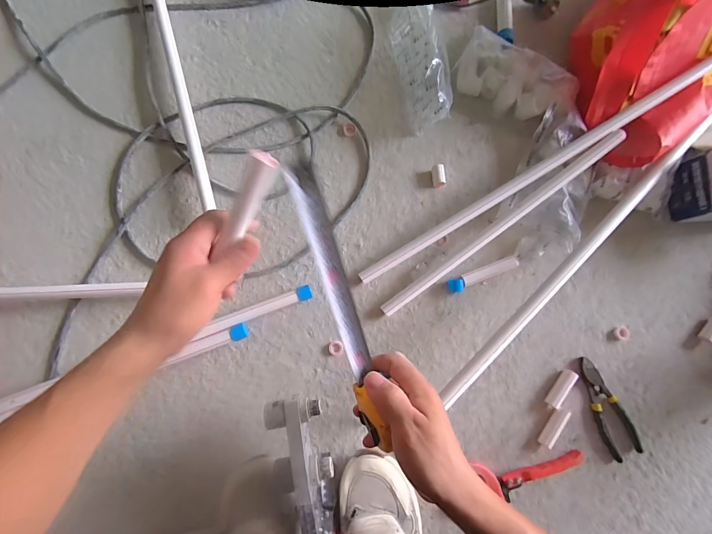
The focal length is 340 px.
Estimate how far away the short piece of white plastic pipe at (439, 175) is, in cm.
58.0
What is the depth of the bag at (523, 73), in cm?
59.7
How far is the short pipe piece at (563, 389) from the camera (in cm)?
53.4
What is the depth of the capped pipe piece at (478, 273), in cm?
55.5
